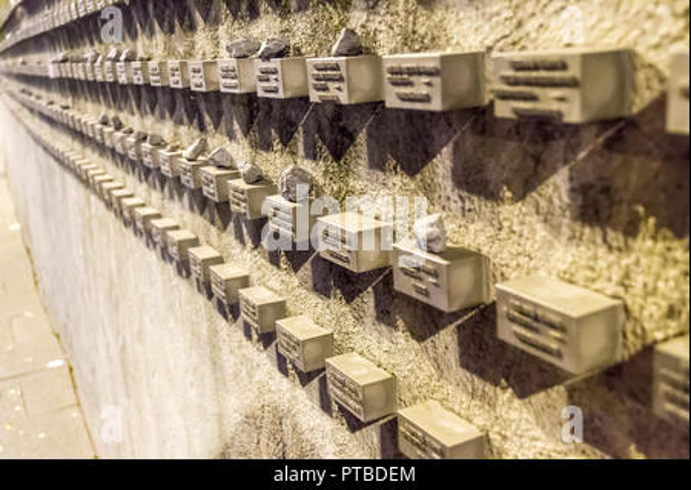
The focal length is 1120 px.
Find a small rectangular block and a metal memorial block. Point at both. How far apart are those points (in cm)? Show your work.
Small rectangular block: pixel (561, 323), depth ≈ 86.2 cm
Metal memorial block: pixel (564, 85), depth ≈ 83.3 cm
Offset in the image plane ≈ 17.9 cm
Depth offset = 86.2 - 83.3 = 2.9 cm
Straight-line distance = √(offset in the image plane² + depth offset²) = √(17.9² + 2.9²) = 18.1 cm
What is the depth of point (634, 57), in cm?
82.0
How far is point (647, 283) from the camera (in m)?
0.84
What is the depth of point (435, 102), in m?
0.95
